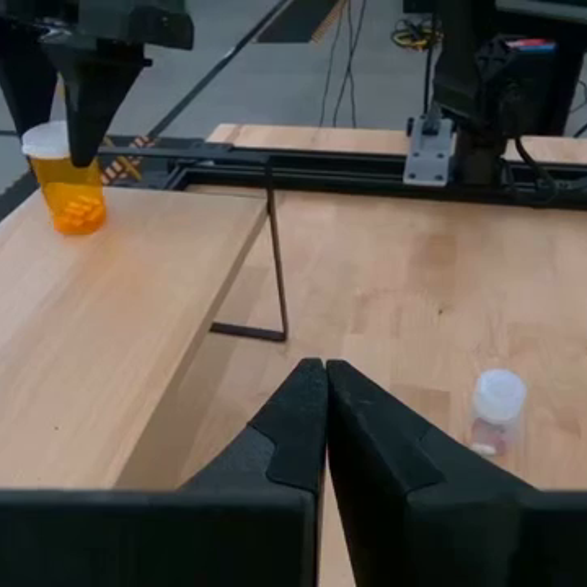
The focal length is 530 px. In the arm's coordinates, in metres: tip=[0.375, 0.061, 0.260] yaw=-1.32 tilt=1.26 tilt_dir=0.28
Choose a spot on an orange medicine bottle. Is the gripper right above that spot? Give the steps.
Orange medicine bottle: at (70, 183)
Spot straight below the gripper: below the picture
Gap right in the picture ~ -0.152 m
Gap up in the picture ~ 0.244 m
Picture right, in the arm's axes = (cos(yaw), sin(yaw)) = (cos(-1.32), sin(-1.32)) = (0.248, -0.969)
Picture up, in the arm's axes = (-sin(yaw), cos(yaw)) = (0.969, 0.248)
Move = gap right * picture right + gap up * picture up = -0.152 * (0.248, -0.969) + 0.244 * (0.969, 0.248) = (0.199, 0.208) m
Goal = tip + move = (0.375, 0.061) + (0.199, 0.208) = (0.574, 0.269) m
Distance to move = sqrt(0.199**2 + 0.208**2) = 0.288 m
Lined up (within 0.02 m)? 0.288 >= 0.02, so no
